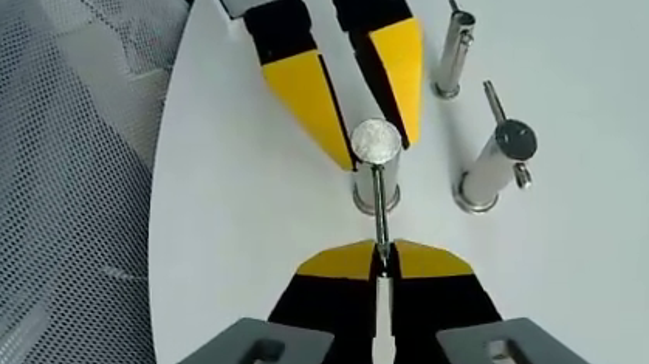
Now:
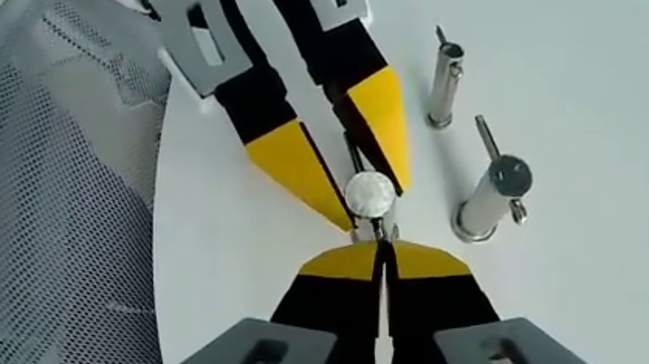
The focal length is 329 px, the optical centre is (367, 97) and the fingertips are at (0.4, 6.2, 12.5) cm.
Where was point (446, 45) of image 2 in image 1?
[458, 13]
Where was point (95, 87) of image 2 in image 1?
[103, 49]
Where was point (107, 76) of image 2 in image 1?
[116, 39]
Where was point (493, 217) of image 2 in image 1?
[495, 186]
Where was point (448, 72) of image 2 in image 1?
[459, 39]
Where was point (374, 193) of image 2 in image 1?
[380, 140]
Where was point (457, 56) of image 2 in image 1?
[469, 24]
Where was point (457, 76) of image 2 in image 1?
[467, 44]
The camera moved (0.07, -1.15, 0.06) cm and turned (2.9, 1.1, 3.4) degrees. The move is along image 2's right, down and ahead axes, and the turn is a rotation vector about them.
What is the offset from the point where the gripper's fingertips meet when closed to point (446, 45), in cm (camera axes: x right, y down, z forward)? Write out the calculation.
In image 1: (458, 13)
Lens distortion: too large to triangulate
Depth ≈ 16.8 cm
Right of the camera ≈ 4.2 cm
Down from the camera ≈ -2.7 cm
Offset = (right, down, depth) − fingertips = (4.2, -2.7, 16.8) − (0.4, 6.2, 12.5) = (3.8, -8.9, 4.3) cm
Between the fingers? no
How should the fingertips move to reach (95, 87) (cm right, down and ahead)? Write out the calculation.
In image 1: (103, 49)
Lens distortion: too large to triangulate
Depth ≈ 20.2 cm
Right of the camera ≈ -22.4 cm
Down from the camera ≈ -0.8 cm
Offset = (right, down, depth) − fingertips = (-22.4, -0.8, 20.2) − (0.4, 6.2, 12.5) = (-22.8, -7.0, 7.7) cm
Between the fingers? no
